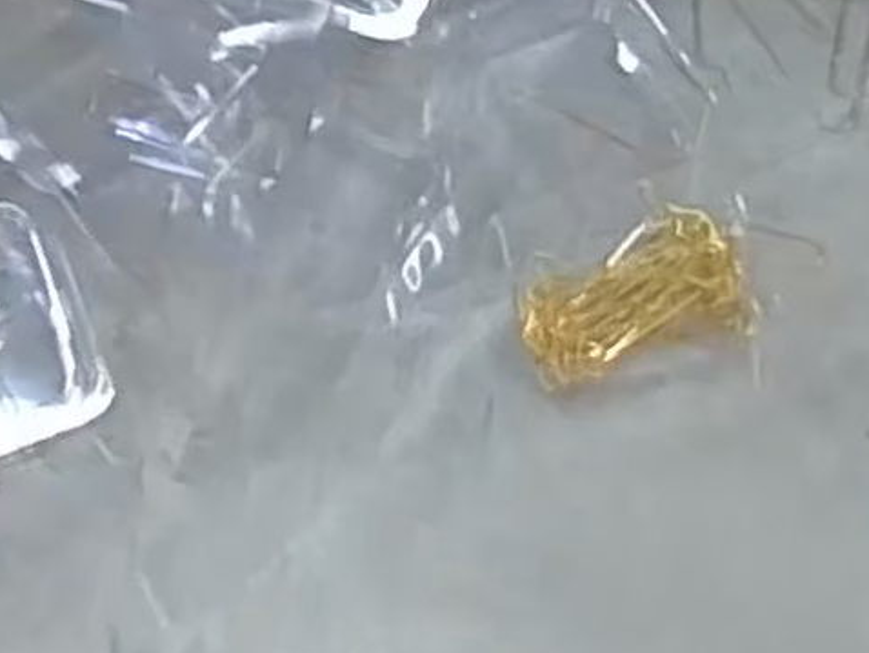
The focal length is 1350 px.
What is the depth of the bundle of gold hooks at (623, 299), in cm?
40.4
